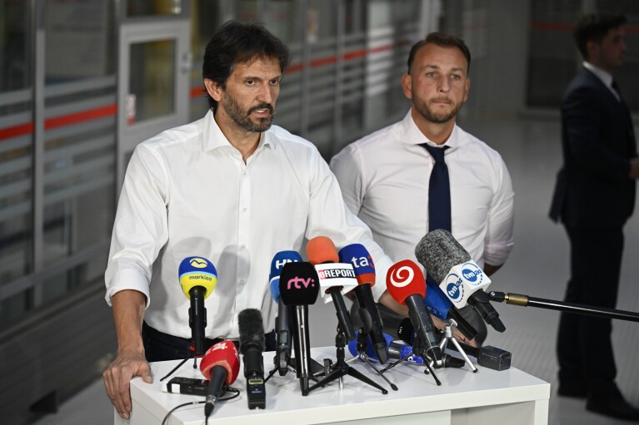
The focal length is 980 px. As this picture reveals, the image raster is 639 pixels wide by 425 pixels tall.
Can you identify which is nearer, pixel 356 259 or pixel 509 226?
pixel 356 259

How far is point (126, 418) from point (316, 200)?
0.92 meters

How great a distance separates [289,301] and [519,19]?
15.4m

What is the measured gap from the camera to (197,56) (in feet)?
27.2

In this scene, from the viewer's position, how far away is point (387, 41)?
13375 millimetres

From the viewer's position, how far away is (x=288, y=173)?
9.42 feet

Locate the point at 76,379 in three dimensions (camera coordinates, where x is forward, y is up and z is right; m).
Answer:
(4.82, -0.82, -1.19)

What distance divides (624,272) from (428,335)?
568cm

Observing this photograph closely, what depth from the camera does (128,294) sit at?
2.41 meters

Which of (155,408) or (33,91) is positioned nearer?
(155,408)

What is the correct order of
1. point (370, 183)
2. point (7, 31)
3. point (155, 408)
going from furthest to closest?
point (7, 31) > point (370, 183) > point (155, 408)

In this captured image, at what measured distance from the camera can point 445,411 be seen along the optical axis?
2273 mm

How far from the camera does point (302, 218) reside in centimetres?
290

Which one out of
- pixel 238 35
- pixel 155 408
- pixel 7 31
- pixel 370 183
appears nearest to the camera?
pixel 155 408

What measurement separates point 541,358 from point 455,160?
7.82 feet

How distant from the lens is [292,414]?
2102 mm

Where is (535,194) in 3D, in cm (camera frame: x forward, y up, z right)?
(1023, 19, 224)

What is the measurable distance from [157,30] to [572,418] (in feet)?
14.2

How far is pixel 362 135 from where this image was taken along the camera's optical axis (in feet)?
41.0

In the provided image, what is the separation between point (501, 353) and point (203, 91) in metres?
1.22

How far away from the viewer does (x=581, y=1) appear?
16.4 metres

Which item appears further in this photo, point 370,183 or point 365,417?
point 370,183

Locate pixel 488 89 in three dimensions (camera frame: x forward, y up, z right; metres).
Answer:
(17.06, 2.14, 2.93)
